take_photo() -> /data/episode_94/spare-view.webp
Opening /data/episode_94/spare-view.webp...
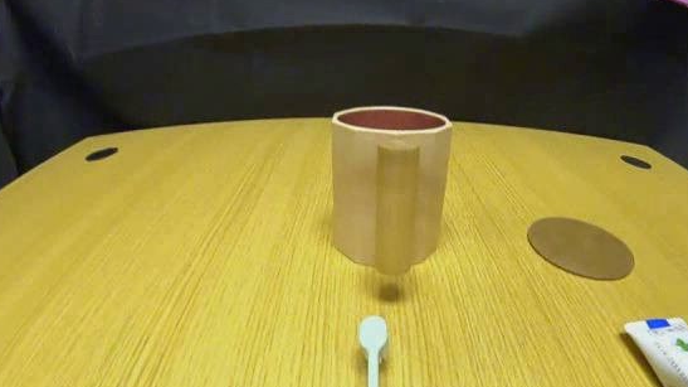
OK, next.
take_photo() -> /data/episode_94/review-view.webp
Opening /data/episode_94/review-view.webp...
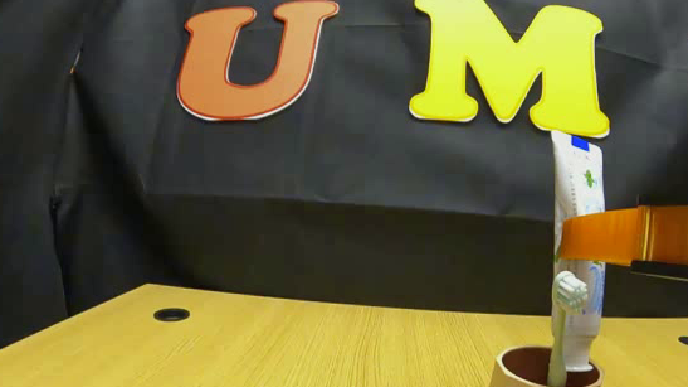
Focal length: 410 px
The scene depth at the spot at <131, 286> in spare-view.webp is 23.9 cm.
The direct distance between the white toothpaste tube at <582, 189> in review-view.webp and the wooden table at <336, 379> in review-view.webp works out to 29.5 cm.
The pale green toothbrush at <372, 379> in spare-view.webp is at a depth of 15.7 cm.
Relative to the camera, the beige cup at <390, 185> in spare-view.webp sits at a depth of 20.0 cm.
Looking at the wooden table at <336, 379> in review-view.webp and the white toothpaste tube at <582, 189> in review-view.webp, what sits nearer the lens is the white toothpaste tube.
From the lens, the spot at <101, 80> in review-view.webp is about 67.7 cm away.
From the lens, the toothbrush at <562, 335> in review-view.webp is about 20.0 cm away.
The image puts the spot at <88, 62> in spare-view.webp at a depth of 59.4 cm.
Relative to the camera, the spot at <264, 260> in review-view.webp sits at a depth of 63.9 cm.
